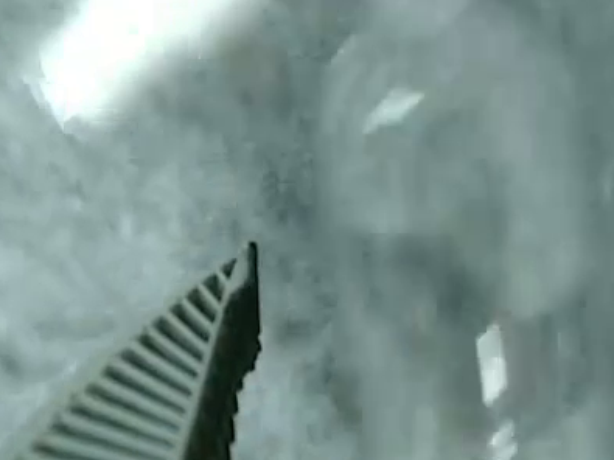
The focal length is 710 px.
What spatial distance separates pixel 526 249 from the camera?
0.124 meters

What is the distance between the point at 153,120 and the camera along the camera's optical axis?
116 mm

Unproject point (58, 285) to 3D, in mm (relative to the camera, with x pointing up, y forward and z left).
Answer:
(-10, 127, 44)

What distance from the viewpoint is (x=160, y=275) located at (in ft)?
0.412

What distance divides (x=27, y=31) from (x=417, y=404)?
94 millimetres

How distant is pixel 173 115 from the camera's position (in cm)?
11.6

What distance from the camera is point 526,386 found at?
0.435 ft

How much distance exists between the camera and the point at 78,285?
4.98 inches

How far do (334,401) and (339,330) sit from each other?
15 mm

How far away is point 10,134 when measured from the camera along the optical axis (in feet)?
0.387

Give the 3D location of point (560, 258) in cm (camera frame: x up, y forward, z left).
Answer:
(-0.5, 12.4, -4.5)

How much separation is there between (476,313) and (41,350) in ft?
0.258

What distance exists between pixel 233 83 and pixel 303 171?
0.019 metres

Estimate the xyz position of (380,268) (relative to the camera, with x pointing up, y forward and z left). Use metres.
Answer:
(-0.007, 0.125, -0.013)

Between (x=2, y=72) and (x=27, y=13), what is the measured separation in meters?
0.011

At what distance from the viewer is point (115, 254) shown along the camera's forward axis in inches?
4.91

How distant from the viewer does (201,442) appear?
0.095m
